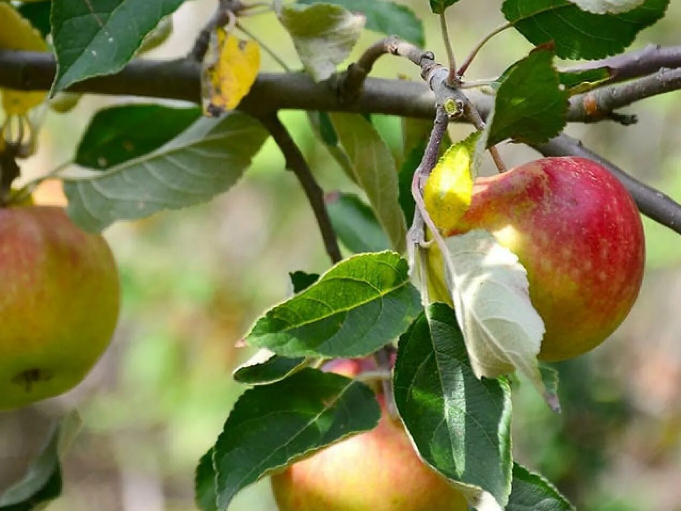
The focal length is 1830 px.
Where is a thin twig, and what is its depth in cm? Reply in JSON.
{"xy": [304, 182], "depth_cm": 61.2}
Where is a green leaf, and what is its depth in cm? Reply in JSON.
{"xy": [455, 412], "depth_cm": 47.9}
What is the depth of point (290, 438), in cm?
51.6
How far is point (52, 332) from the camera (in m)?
0.63
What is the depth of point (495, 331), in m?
0.45
